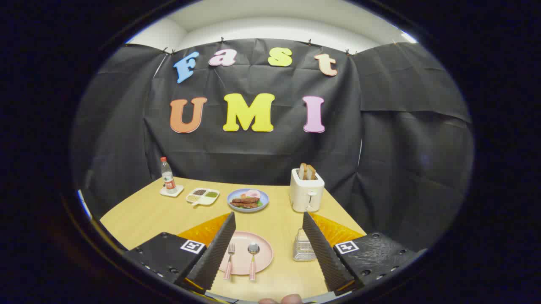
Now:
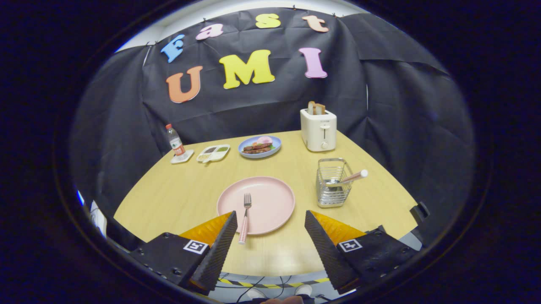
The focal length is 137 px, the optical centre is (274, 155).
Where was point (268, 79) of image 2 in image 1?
[267, 128]
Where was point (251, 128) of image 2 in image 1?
[242, 175]
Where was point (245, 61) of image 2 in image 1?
[248, 104]
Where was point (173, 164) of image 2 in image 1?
[162, 195]
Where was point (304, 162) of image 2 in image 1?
[287, 221]
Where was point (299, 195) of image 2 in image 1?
[277, 250]
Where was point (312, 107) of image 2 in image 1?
[303, 170]
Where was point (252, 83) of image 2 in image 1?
[251, 130]
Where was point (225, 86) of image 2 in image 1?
[224, 127]
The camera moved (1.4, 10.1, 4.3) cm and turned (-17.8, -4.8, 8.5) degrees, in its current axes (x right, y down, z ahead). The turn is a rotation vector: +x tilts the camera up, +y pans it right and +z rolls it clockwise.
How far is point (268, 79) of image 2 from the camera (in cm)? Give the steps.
In image 1: (267, 128)
Lens distortion: too large to triangulate
Depth ~ 74.8 cm
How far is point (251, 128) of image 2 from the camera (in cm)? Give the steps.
In image 1: (242, 175)
Lens distortion: small
With the camera's turn undone = (242, 175) rotated by (17.8, 4.8, -8.5) degrees = (254, 136)
Parallax in y = 136 - 128 = 8 px, too small to triangulate
Depth ~ 89.7 cm
